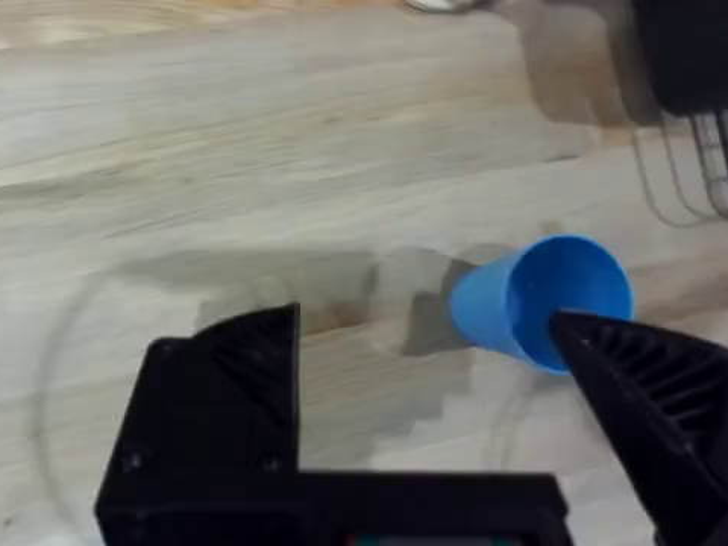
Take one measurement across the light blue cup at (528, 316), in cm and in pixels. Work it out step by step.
Real size ≈ 10.2 cm
Opposite edges: (472, 342), (625, 272)
Size in pixels = √((625 − 472)² + (342 − 272)²) = 168 px
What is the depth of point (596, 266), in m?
0.312
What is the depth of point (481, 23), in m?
0.414
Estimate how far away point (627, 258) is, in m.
0.414
